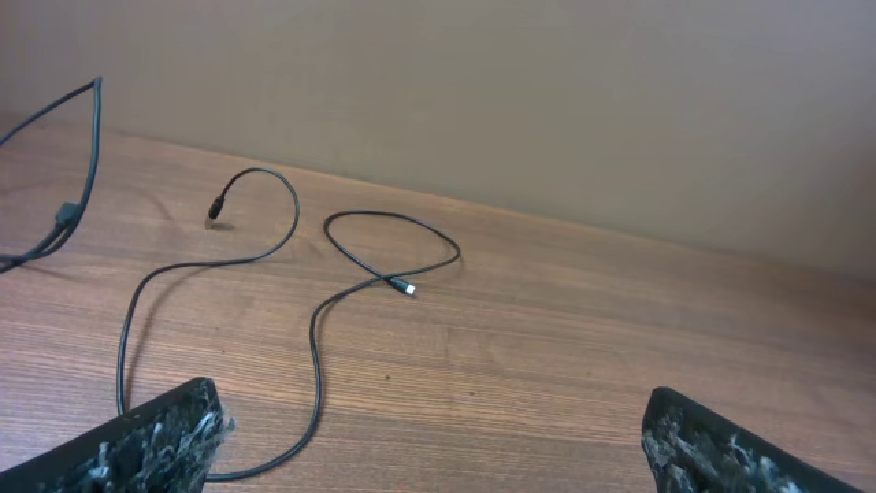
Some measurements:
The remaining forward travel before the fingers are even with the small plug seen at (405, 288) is 0.291 m.
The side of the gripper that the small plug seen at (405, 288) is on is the left.
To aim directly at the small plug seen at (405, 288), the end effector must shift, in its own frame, down.
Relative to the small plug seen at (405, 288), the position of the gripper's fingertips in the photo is lower.
